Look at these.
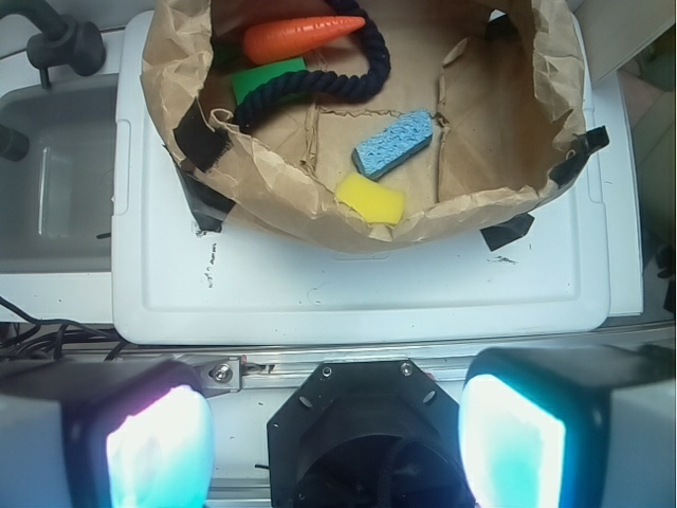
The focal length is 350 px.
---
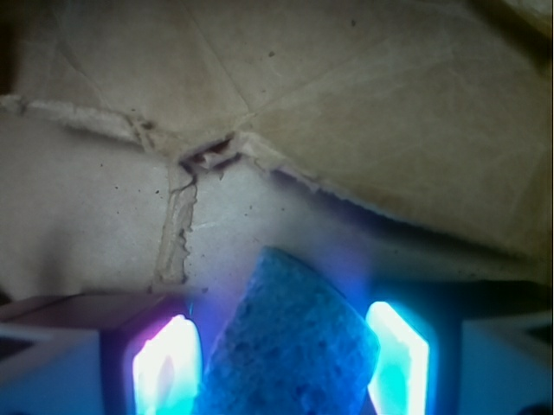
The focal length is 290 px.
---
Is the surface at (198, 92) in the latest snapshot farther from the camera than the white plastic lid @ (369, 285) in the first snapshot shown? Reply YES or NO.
NO
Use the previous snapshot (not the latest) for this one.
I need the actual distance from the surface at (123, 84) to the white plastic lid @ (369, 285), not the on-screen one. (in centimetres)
about 28.3 cm
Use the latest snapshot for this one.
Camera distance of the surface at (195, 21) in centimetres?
about 7.0 cm
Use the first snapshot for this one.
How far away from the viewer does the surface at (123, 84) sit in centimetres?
about 30.1 cm
